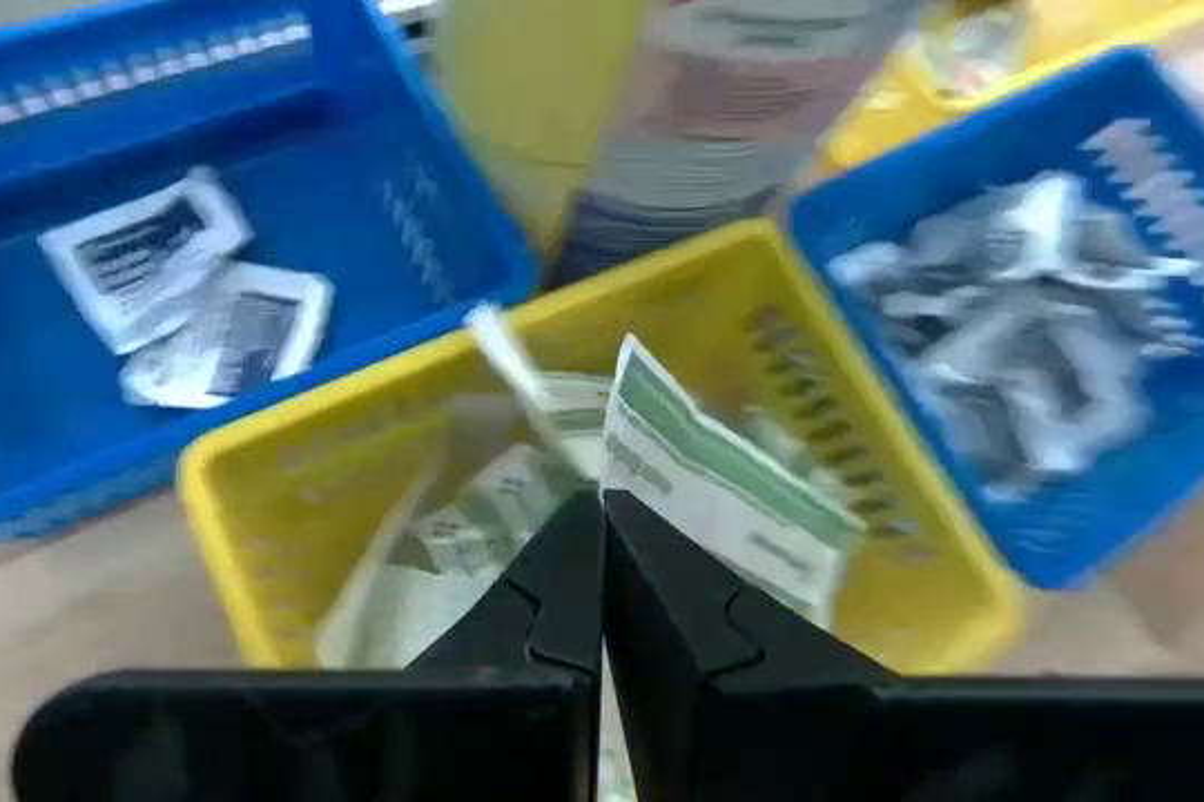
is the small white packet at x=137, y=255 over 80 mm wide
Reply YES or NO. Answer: NO
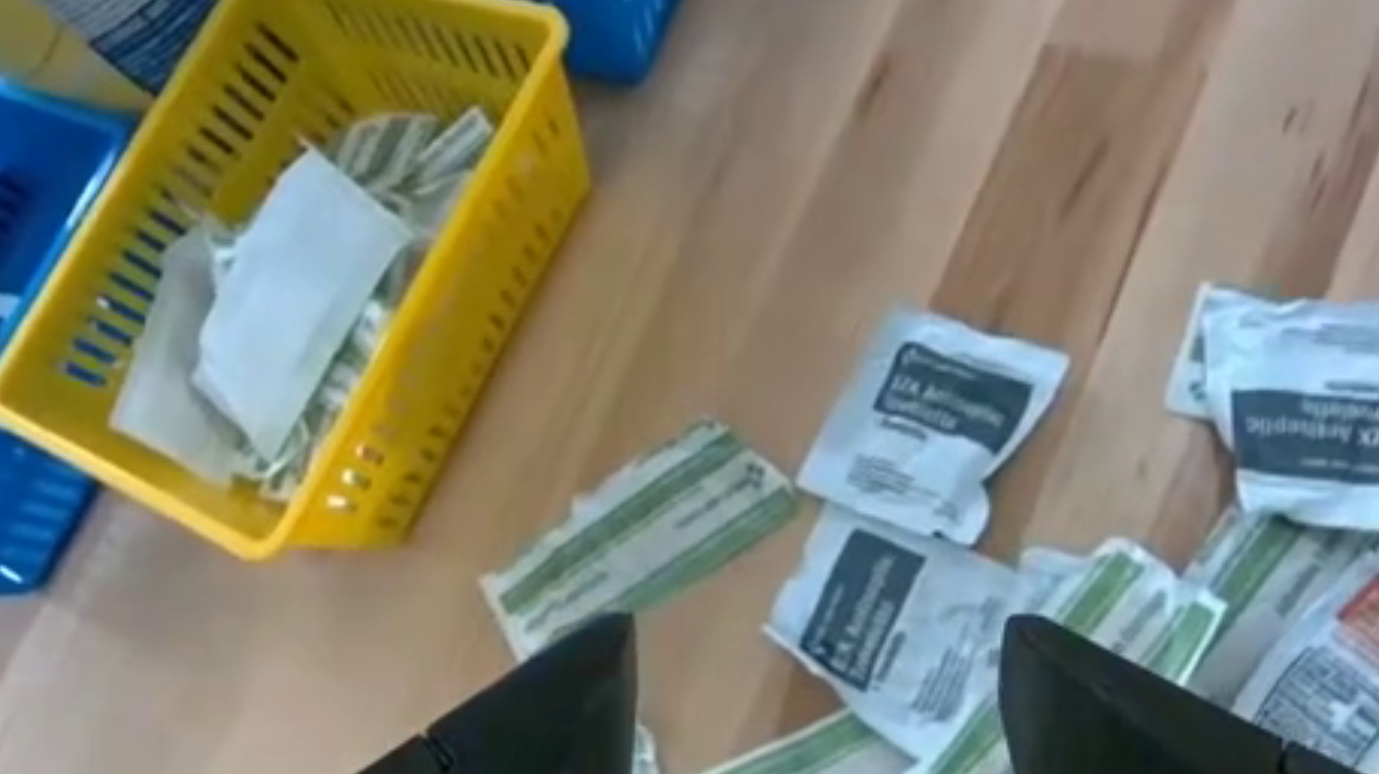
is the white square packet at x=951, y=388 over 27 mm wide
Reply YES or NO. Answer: YES
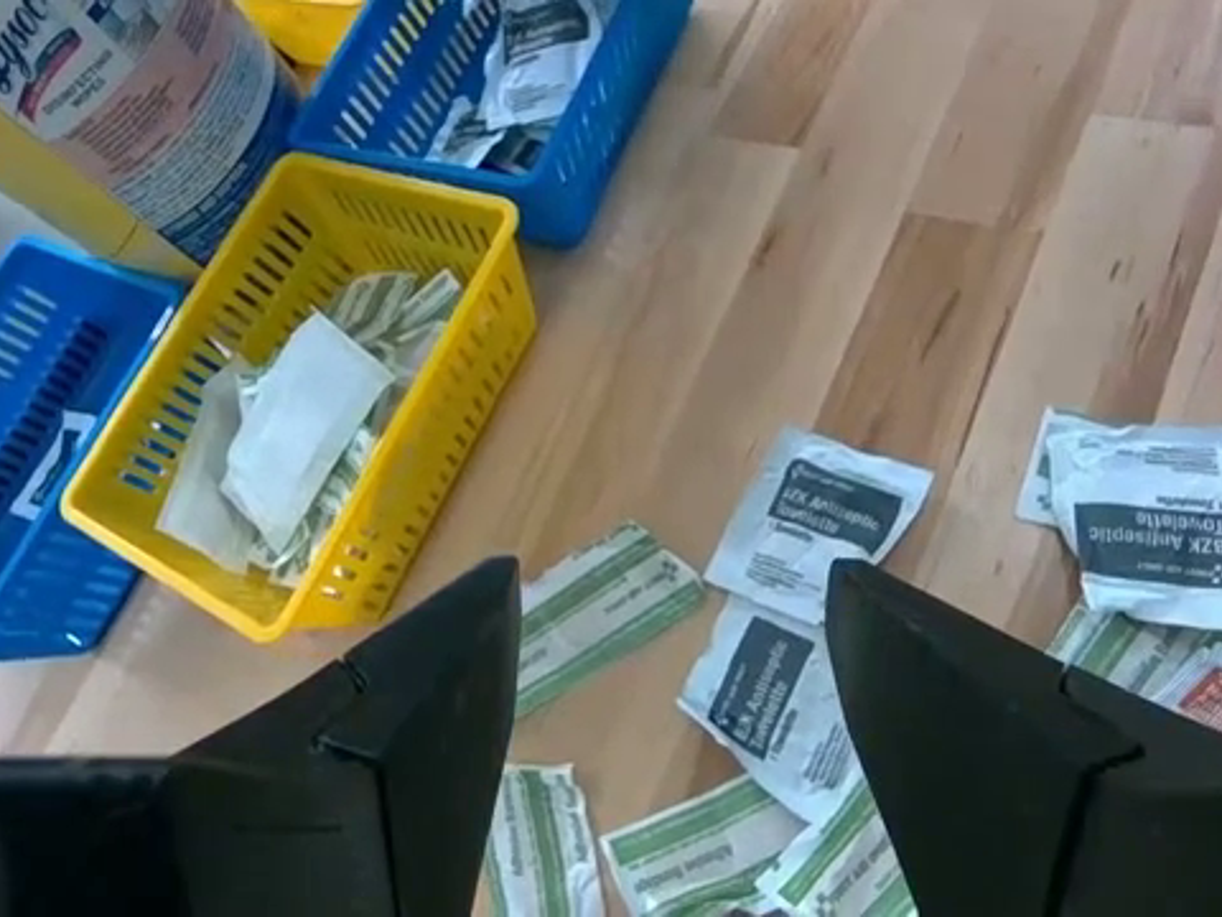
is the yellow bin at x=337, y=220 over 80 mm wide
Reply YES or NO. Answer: YES
